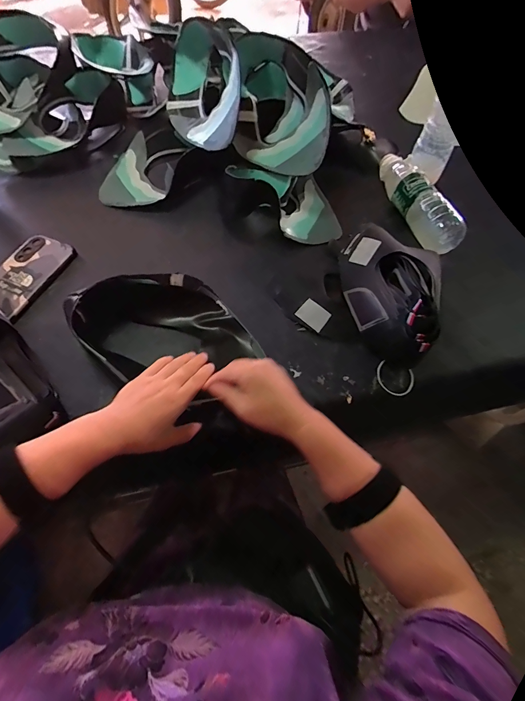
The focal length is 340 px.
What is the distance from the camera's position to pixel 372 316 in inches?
17.52

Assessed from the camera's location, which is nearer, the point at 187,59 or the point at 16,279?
the point at 16,279

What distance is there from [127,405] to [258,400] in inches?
4.99

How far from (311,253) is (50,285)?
394mm

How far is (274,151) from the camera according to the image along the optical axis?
54.8 cm

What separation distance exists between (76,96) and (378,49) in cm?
75.3

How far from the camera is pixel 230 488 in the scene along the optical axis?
0.594m

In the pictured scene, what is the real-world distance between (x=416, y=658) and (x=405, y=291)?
1.233 feet

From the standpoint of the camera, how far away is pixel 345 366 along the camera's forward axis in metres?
0.444

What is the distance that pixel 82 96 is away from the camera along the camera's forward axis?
25.74 inches

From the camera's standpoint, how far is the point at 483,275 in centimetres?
56.1

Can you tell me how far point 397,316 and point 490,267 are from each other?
0.278 metres

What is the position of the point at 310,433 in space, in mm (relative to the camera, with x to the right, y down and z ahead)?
(43, 75, 306)

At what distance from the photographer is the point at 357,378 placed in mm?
436

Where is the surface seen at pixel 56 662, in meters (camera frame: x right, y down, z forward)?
(-0.136, 0.205, 0.222)

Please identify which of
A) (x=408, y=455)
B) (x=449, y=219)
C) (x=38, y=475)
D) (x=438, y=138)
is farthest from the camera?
(x=408, y=455)

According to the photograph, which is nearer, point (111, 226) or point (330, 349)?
point (330, 349)

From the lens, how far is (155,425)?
0.327 meters

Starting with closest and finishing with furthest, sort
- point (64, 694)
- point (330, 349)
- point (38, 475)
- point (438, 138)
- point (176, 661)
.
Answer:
point (64, 694), point (176, 661), point (38, 475), point (330, 349), point (438, 138)

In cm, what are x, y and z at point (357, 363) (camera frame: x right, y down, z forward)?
(12.6, 1.7, 44.6)

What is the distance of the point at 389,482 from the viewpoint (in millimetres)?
298

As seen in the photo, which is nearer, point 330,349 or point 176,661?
point 176,661

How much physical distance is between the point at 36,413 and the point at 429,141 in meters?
0.727
